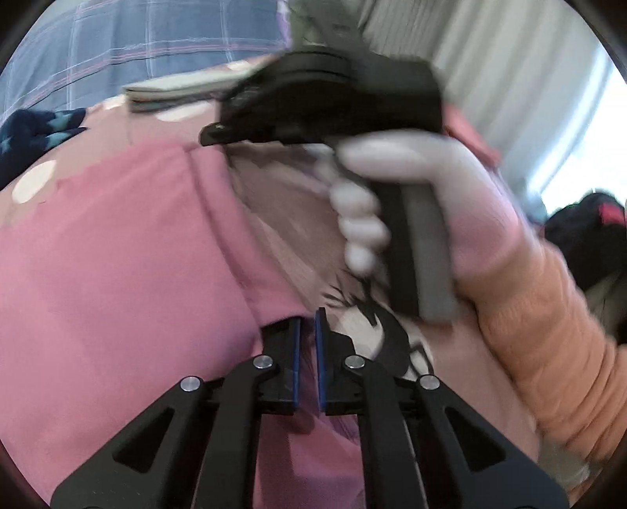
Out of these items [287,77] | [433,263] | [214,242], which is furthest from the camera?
[214,242]

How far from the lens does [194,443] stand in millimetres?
46

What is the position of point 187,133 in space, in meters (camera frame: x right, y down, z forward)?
(-0.119, -0.117, 0.189)

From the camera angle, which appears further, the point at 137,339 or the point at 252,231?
the point at 252,231

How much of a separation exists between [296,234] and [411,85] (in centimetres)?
10.4

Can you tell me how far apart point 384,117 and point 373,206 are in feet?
0.14

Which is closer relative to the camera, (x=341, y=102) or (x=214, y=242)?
(x=341, y=102)

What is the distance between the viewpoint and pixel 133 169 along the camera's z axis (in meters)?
0.14

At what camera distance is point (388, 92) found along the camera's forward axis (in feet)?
0.23

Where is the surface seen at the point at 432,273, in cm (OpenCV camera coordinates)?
(5.6, 0.9, 10.1)

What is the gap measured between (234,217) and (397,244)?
93 millimetres

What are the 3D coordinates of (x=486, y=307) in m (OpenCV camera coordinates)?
(0.115, 0.035, 0.126)

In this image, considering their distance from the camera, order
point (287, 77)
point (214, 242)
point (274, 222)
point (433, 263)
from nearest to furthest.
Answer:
point (287, 77) → point (433, 263) → point (214, 242) → point (274, 222)

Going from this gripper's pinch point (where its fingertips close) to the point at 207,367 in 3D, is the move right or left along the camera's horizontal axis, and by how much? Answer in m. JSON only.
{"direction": "left", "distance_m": 0.043}

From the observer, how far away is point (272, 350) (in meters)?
0.09

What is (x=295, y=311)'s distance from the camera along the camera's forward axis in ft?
0.37

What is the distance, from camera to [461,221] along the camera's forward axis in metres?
0.10

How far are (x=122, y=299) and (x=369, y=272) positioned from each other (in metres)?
0.13

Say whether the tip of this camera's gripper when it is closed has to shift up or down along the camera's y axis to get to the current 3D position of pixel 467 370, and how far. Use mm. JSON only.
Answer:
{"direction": "down", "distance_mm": 39}

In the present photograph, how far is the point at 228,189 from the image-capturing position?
0.485 feet

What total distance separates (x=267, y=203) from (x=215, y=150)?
6.4 centimetres

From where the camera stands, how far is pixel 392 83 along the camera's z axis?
66mm

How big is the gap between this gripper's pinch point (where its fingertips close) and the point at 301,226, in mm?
56

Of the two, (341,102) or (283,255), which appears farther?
(283,255)

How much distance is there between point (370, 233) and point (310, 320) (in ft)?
0.17

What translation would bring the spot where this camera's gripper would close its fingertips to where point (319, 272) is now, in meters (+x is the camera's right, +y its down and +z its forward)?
(0.005, -0.025, 0.004)

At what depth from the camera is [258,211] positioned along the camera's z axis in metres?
0.15
